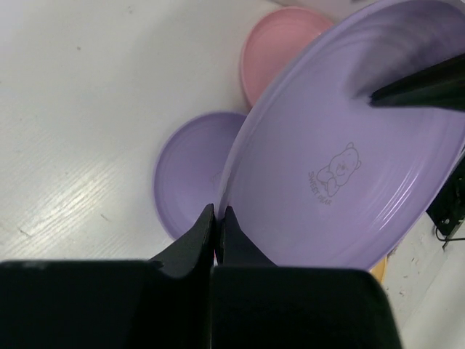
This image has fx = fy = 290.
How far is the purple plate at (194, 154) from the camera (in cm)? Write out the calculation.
Physical size ≈ 17.1 cm
Opposite edges: (167, 231), (211, 112)
Apparent size = √((211 − 167)² + (231 − 112)²) = 127 px
Depth = focal length × physical size / apparent size = 290 × 17.1 / 127 = 39.0 cm
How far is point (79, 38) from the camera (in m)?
0.338
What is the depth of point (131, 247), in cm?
36.0
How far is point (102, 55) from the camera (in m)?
0.346
